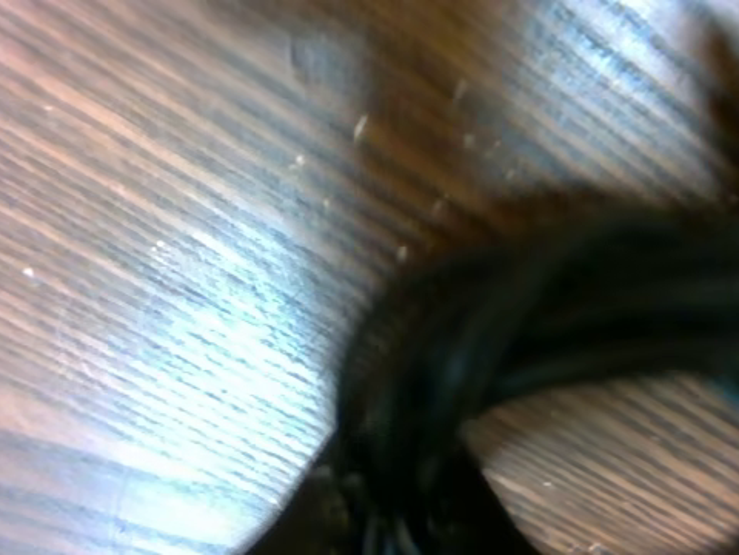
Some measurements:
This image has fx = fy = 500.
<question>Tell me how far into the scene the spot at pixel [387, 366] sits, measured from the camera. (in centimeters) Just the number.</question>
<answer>8.7</answer>
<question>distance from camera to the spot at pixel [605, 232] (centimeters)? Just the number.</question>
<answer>7.2</answer>
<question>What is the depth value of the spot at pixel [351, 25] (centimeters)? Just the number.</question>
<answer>6.4</answer>
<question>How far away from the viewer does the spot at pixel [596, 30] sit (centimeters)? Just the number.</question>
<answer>6.1</answer>
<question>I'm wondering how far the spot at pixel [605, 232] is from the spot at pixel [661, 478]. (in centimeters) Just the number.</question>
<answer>5.4</answer>
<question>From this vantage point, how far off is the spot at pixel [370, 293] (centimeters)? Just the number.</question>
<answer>8.2</answer>
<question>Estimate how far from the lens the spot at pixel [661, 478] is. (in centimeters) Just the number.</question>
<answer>9.2</answer>
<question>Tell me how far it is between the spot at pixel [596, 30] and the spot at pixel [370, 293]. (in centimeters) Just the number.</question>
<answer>4.9</answer>
